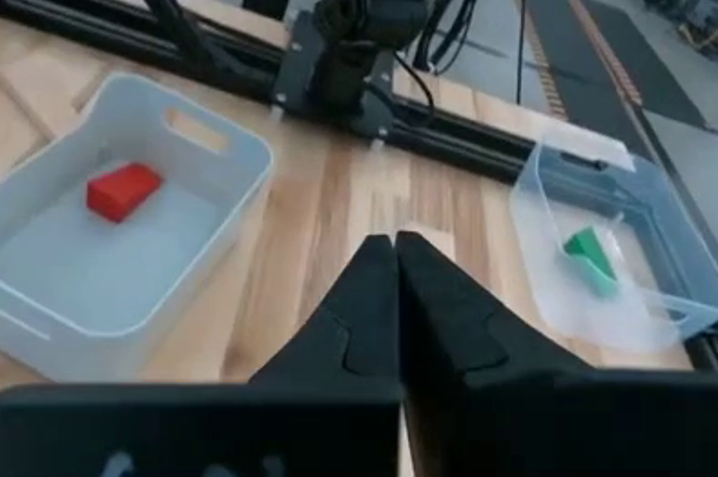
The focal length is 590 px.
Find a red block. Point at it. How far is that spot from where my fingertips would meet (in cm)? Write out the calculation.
Where the fingertips would meet: at (386, 259), depth ≈ 10.9 cm
Red block: at (124, 186), depth ≈ 43.6 cm
Forward = object depth - fingertip depth = 43.6 - 10.9 = 32.7 cm
Right of the fingertips ≈ -16.2 cm
Down from the fingertips ≈ 0.2 cm
Distance = sqrt(forward^2 + right^2 + down^2) = sqrt(32.7^2 + (-16.2)^2 + 0.2^2) = 36.5 cm
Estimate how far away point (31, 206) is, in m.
0.40
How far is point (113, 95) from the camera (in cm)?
43.6
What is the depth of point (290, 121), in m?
0.60
